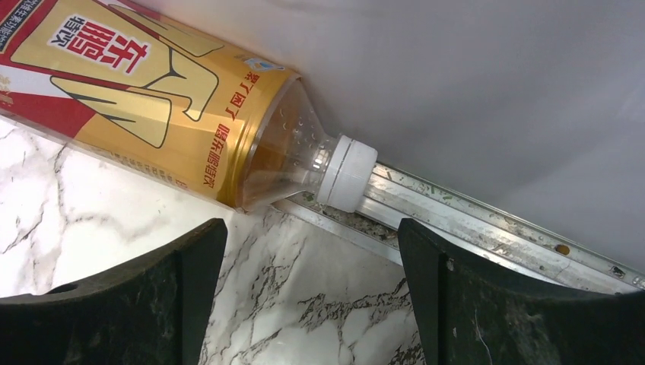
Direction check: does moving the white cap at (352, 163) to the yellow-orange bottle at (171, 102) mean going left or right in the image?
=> left
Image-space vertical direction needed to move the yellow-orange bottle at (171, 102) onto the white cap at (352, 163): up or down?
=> down
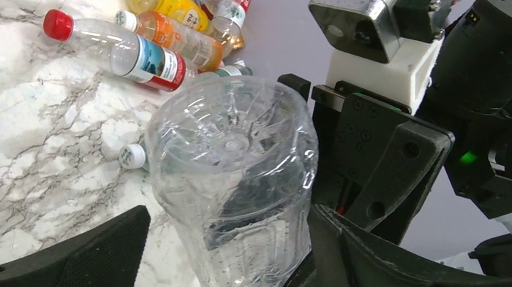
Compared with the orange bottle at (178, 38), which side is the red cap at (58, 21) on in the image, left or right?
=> left
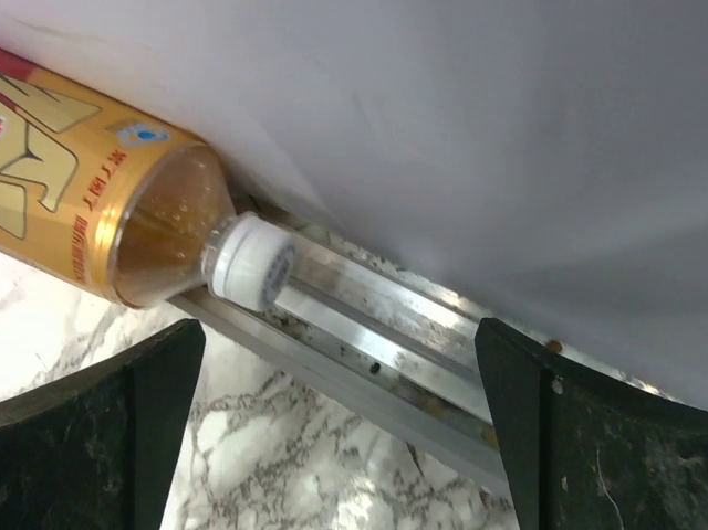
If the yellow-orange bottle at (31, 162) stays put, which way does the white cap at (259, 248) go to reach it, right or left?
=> left
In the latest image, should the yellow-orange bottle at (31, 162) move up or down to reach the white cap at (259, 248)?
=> down
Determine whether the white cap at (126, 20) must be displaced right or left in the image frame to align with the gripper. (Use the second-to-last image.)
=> right
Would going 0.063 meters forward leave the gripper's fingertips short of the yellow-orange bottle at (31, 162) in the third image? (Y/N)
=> N
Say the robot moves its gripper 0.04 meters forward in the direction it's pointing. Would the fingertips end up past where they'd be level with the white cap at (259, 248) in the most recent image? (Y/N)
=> Y
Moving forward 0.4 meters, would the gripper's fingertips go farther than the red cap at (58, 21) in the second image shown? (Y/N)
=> Y
